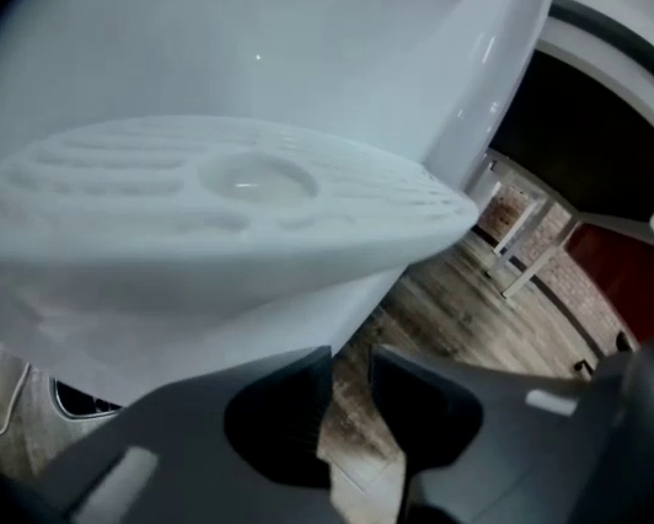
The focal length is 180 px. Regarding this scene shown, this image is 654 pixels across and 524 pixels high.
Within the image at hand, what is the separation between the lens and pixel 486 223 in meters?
1.447

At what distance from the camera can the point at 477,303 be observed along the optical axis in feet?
2.483

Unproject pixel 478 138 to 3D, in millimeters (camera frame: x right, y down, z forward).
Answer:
(117, -97, 100)

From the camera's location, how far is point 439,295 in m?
0.722

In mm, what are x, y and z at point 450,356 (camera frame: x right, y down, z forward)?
(425, 338, 532)

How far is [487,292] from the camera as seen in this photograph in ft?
2.788

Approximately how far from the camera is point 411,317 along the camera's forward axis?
607 mm

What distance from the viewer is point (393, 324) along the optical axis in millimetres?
575

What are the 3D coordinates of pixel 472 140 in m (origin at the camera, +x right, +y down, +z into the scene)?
(0.112, -0.095, 0.103)

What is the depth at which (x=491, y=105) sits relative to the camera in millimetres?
83

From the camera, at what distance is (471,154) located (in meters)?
0.109

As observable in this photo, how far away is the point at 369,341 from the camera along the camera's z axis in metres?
0.514
